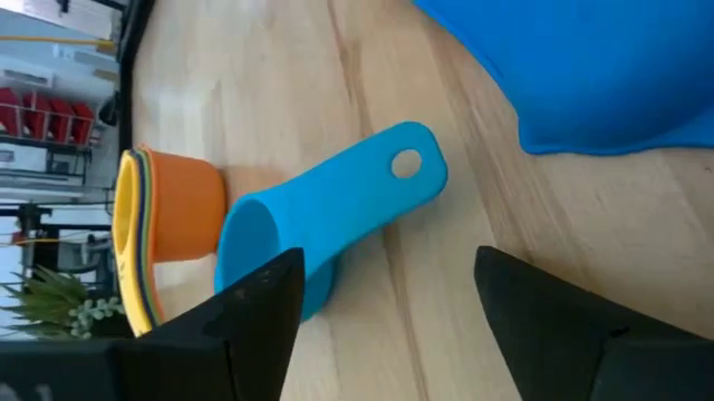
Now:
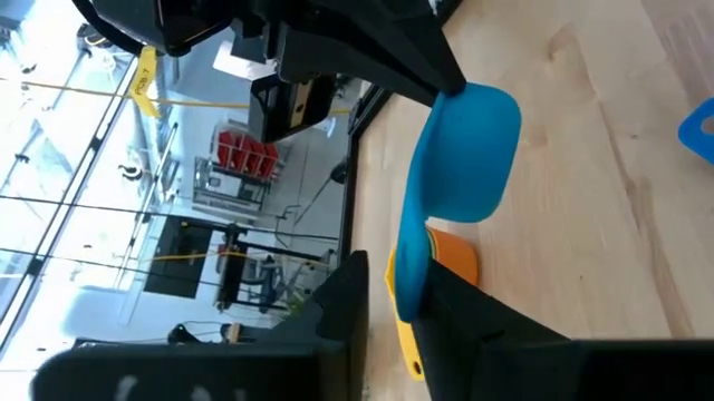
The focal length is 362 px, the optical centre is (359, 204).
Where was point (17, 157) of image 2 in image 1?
out of view
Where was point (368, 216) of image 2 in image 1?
hidden
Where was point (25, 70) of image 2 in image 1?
out of view
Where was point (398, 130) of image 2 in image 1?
[164, 48]
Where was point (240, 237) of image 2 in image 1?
[44, 220]
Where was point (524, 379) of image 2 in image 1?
on the gripper
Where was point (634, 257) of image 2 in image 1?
[347, 143]
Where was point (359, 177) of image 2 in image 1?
[138, 117]
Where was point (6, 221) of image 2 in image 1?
out of view
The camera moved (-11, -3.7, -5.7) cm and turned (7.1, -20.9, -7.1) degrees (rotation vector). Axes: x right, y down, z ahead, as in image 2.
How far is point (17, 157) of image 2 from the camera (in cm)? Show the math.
Match in image 1: out of view, so can't triangulate
Depth by eye ≈ 311.0 cm
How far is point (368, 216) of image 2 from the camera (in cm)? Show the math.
Match in image 1: hidden, so can't triangulate
Depth by eye ≈ 63.8 cm
